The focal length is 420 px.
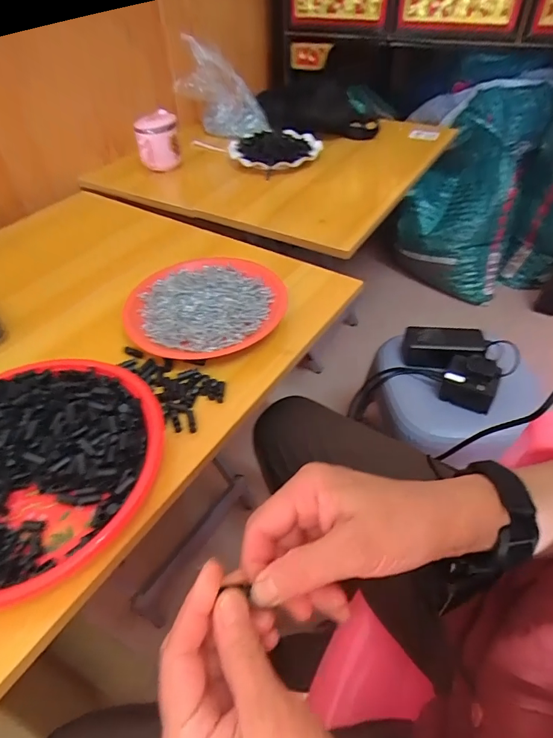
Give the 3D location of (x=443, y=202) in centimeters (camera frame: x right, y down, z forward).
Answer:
(51.0, -51.0, 129.6)

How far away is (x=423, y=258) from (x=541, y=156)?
39.7 cm

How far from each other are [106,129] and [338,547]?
3.256ft

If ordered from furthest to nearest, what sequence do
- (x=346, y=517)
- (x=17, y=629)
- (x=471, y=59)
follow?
(x=471, y=59) → (x=17, y=629) → (x=346, y=517)

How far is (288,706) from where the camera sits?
19.8 cm

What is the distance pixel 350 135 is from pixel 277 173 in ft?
0.895

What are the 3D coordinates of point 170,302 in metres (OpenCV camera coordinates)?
(-0.131, -0.081, 0.520)

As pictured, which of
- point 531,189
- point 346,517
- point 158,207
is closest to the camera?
point 346,517

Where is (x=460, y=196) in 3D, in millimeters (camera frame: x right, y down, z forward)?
(552, -516, 1270)

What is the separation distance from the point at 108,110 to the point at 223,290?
2.009 feet

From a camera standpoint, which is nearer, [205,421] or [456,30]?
[205,421]

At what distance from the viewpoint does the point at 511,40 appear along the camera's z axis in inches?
36.74

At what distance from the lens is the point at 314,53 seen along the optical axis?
115.9 centimetres

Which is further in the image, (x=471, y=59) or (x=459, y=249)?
(x=459, y=249)

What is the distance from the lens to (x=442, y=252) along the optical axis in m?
1.284

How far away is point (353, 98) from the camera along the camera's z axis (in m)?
1.063

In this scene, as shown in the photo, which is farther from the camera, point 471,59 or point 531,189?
point 531,189

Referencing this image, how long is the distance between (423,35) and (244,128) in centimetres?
47.9

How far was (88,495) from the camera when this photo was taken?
359 millimetres

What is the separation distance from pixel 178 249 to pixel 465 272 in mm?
951

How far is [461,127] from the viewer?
1.149 m

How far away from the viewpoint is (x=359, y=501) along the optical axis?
23.2 cm

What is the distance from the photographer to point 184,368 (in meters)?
0.469
